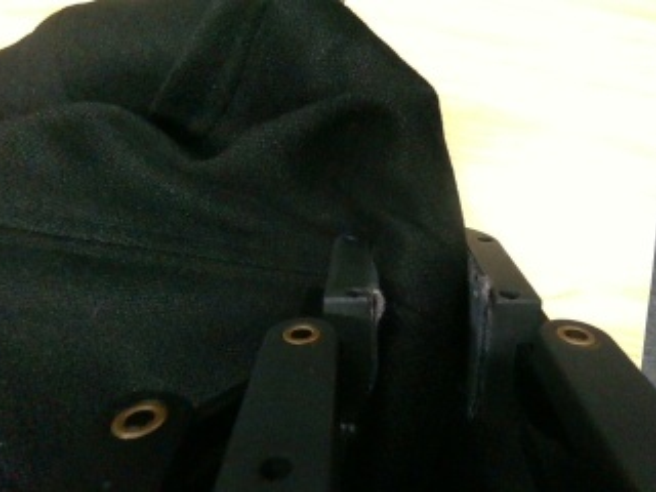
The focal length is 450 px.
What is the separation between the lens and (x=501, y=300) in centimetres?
7.6

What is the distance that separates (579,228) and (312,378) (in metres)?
0.250

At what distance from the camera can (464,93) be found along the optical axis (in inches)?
11.25

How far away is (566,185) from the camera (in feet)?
0.867

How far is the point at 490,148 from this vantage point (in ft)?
0.904

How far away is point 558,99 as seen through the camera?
0.277m

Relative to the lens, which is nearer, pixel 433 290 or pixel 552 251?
pixel 433 290

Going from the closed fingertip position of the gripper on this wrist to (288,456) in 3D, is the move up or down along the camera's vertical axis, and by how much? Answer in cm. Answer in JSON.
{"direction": "down", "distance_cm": 1.7}

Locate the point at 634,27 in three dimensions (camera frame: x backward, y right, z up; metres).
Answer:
(-0.281, 0.207, 0.148)

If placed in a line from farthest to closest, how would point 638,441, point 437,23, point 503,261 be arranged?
point 437,23 > point 503,261 > point 638,441

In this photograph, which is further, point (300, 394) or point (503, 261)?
point (503, 261)

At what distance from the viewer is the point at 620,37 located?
0.920ft

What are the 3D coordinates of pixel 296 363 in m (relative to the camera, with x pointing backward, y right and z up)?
(-0.068, -0.005, -0.018)

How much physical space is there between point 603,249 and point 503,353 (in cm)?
22.1

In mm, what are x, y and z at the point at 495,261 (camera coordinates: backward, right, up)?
(-89, 35, -3)

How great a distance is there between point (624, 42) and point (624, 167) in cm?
9.0

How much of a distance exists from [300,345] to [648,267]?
0.262m

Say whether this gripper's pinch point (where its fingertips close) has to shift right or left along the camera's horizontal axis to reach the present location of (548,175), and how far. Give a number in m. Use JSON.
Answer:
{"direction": "right", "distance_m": 0.119}

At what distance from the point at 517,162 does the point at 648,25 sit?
137 millimetres

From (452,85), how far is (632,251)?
0.503 ft

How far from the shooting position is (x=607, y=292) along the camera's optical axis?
0.248 meters

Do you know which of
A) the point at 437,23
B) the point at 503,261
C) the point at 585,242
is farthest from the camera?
the point at 437,23

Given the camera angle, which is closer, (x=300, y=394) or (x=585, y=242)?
(x=300, y=394)

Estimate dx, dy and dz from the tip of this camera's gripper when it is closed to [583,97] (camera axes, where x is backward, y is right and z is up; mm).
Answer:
(-164, 147, 103)

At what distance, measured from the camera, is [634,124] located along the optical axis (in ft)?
0.876

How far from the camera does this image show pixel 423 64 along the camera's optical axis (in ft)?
0.964

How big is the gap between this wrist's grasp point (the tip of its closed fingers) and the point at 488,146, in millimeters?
198
